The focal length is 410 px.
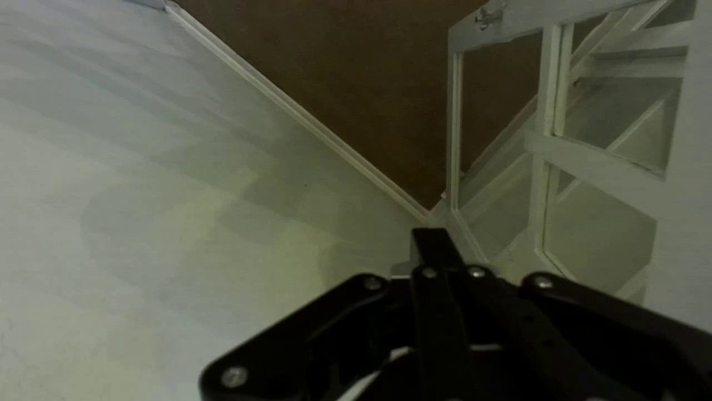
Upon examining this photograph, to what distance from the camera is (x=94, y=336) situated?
0.243m

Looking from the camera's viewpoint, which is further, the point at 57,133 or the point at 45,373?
the point at 57,133

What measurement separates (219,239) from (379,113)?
0.797 metres

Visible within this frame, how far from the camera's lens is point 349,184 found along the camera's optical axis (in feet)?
3.018

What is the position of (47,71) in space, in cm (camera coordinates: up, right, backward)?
(14.3, -33.8, -44.3)

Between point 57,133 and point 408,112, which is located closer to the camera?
point 57,133

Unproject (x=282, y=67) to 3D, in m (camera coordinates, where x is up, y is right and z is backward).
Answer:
(0.367, -0.206, -1.105)

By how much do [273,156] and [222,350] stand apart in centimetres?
46.4

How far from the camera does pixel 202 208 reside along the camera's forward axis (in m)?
0.431

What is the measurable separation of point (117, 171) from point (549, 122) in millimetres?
433

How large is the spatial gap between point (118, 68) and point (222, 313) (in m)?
0.432

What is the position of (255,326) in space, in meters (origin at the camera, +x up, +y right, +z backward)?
(-0.104, -0.087, -0.344)

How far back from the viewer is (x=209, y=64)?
36.43 inches

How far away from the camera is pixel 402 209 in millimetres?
1087

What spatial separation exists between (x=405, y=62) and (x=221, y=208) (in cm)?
78.2

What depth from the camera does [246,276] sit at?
38.9cm

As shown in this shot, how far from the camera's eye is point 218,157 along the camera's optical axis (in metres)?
0.557

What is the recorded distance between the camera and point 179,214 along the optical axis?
0.395 m

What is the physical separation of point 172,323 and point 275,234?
0.210m

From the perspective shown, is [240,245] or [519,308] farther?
[240,245]

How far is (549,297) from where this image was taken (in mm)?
114

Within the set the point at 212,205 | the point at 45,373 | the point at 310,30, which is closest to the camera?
the point at 45,373

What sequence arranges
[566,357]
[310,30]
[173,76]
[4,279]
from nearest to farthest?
[566,357] < [4,279] < [173,76] < [310,30]
